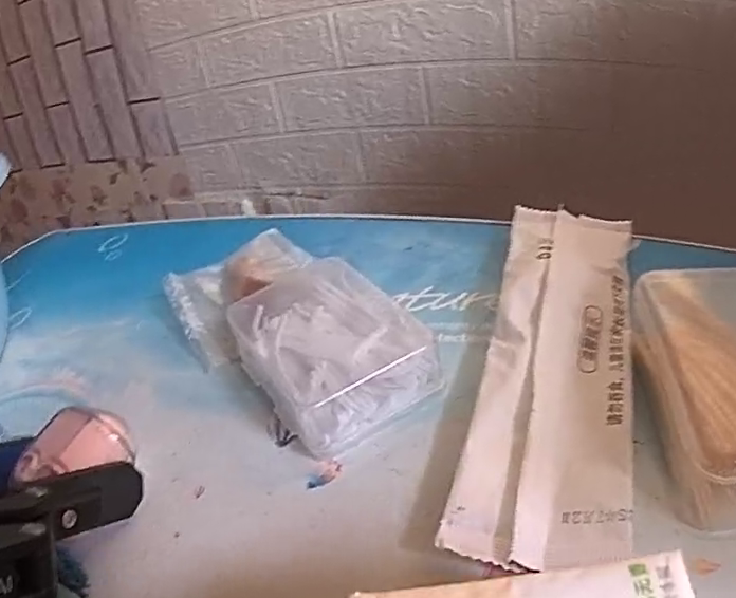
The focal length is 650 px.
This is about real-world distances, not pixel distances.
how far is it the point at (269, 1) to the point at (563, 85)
About 13.9 inches, straight-line.
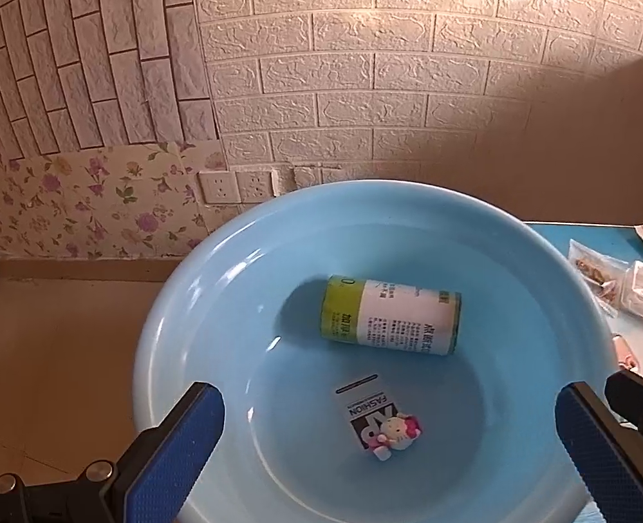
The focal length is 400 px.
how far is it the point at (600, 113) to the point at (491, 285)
About 24.6 inches, straight-line.
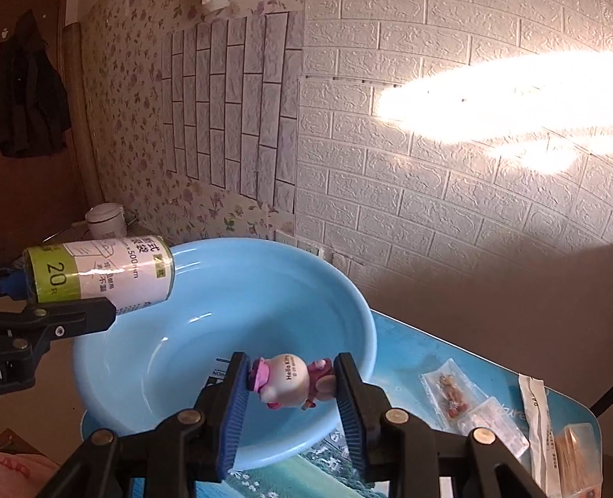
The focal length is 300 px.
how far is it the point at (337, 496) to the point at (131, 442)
About 8.2 inches, straight-line.
